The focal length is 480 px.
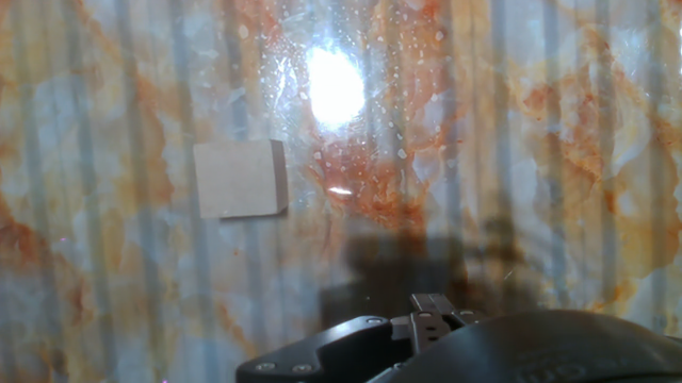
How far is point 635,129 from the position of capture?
0.423 meters

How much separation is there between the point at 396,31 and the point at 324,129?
0.104 m

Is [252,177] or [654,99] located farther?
[654,99]

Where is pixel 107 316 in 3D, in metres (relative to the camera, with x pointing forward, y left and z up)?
(0.432, 0.215, -0.110)

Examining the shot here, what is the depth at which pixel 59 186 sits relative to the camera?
423mm

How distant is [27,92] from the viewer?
0.416 metres

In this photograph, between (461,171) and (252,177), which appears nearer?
(252,177)

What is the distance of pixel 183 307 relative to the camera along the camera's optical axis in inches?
17.04

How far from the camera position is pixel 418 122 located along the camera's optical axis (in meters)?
0.421

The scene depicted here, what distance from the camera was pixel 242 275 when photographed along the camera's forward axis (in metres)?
0.431

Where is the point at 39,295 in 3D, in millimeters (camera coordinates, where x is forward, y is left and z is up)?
(430, 274, -91)

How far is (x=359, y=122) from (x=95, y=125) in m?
0.229

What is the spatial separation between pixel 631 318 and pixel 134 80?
1.601 feet

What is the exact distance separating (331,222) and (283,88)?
0.409ft

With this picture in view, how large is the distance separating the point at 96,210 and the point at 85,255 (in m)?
0.042

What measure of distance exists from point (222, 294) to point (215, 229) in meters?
0.059

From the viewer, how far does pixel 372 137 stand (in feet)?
1.384

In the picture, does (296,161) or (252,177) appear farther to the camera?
(296,161)

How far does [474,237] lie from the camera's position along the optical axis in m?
0.430

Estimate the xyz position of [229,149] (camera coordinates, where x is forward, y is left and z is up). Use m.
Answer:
(0.360, 0.088, 0.033)

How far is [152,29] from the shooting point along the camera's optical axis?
412 millimetres
